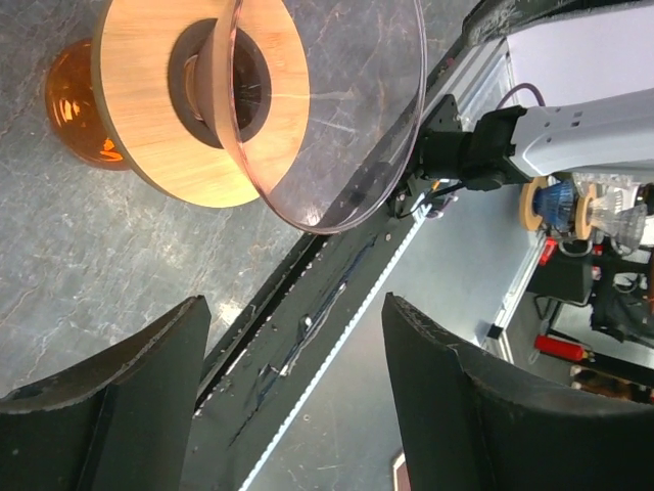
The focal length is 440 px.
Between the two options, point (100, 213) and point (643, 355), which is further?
point (643, 355)

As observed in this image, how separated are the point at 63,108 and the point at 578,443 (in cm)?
32.8

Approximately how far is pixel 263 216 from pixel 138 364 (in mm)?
351

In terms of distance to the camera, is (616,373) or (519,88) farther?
(616,373)

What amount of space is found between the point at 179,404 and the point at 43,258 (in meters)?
0.242

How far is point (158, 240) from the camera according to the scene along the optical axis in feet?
1.154

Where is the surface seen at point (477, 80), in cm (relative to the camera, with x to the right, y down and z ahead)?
(23.5, -25.9, 70.6)

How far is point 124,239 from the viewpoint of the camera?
0.330 m

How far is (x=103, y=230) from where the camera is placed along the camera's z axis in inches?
12.50

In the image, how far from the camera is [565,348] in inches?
152.49

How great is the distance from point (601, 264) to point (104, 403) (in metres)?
4.335

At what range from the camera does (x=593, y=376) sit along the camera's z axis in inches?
151.82

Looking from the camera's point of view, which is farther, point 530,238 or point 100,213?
point 530,238

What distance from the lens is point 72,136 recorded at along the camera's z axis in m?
0.287

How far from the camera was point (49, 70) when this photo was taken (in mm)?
273

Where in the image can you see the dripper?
[167, 102]

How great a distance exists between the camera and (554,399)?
0.065 meters

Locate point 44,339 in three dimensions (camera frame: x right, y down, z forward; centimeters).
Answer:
(-20.0, 6.6, 29.9)
